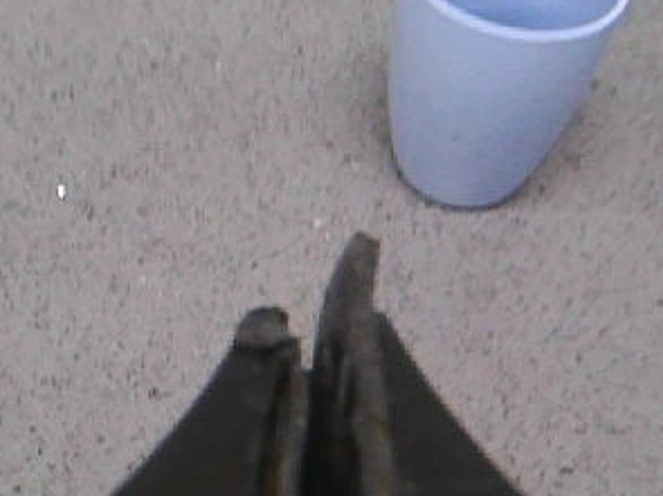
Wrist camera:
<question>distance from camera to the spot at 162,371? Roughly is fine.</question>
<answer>Roughly 38 cm.</answer>
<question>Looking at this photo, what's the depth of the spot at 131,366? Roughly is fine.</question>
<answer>Roughly 38 cm.</answer>
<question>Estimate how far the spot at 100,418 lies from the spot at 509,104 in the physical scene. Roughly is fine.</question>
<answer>Roughly 17 cm.</answer>
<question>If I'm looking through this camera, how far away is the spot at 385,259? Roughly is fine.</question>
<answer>Roughly 41 cm.</answer>
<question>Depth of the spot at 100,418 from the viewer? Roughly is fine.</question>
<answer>Roughly 36 cm.</answer>
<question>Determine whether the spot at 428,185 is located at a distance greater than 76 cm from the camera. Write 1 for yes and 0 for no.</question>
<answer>0</answer>
